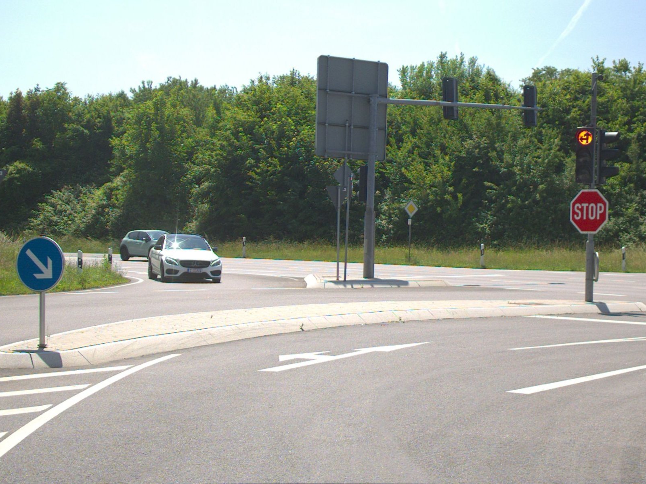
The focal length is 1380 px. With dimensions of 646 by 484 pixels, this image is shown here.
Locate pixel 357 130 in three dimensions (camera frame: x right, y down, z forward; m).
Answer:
(1.04, -3.32, 41.57)

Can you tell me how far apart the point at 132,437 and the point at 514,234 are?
64977mm

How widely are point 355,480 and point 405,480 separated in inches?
11.6

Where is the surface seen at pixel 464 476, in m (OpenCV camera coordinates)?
(0.87, 1.42, 8.46)

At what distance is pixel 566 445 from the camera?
31.3ft

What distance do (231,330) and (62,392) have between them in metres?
6.21

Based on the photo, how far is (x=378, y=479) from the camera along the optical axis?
26.5ft

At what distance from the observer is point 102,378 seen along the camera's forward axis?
13.5 metres

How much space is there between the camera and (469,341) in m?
19.0

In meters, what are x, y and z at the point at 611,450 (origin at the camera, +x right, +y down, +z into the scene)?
(1.95, 1.40, 9.37)

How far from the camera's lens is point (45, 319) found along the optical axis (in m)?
22.1

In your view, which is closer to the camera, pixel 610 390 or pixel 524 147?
pixel 610 390

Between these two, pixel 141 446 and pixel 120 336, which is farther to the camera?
pixel 120 336

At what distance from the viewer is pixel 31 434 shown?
9736 mm

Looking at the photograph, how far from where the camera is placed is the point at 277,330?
768 inches

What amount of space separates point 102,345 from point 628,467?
26.4 ft

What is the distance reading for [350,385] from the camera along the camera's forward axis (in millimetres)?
13031

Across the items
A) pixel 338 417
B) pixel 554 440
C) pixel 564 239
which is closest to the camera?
pixel 554 440

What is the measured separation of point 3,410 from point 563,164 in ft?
221

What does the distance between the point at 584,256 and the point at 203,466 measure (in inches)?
2056

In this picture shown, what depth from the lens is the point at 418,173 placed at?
78686 mm

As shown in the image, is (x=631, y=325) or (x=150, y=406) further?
(x=631, y=325)

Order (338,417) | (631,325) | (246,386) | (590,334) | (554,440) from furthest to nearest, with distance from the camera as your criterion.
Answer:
(631,325), (590,334), (246,386), (338,417), (554,440)
